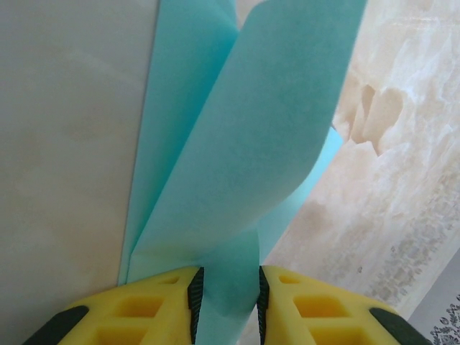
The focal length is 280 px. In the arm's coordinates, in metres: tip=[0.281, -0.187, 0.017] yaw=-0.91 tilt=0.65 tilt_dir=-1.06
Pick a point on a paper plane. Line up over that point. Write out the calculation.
Paper plane: pixel (251, 144)
Spot straight below the gripper: (227, 278)
Offset right in the image ≈ 0.000 m
Offset up in the image ≈ 0.052 m
Image right, in the arm's axes = (cos(yaw), sin(yaw)) = (cos(-0.91), sin(-0.91)) = (0.614, -0.790)
Image up, in the arm's axes = (-sin(yaw), cos(yaw)) = (0.790, 0.614)
Move = offset right × image right + offset up × image up = 0.000 × (0.614, -0.790) + 0.052 × (0.790, 0.614) = (0.041, 0.032) m
New position = tip + move = (0.281, -0.187) + (0.041, 0.032) = (0.322, -0.155) m
Distance to move = √(0.041² + 0.032²) = 0.052 m
Already lined up (within 0.02 m)? 0.052 ≥ 0.02, so no
